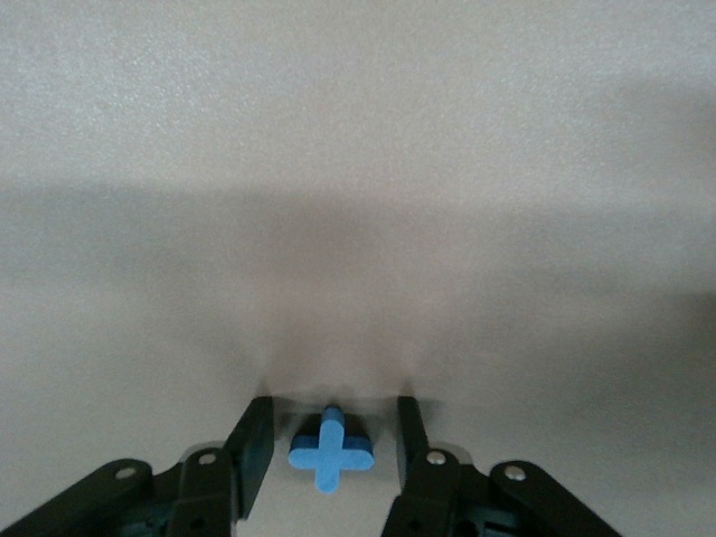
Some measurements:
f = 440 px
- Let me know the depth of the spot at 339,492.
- 16.3 centimeters
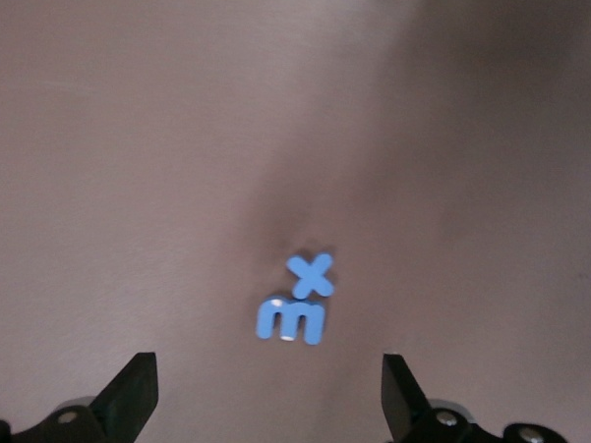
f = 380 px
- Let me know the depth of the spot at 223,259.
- 21.6 centimeters
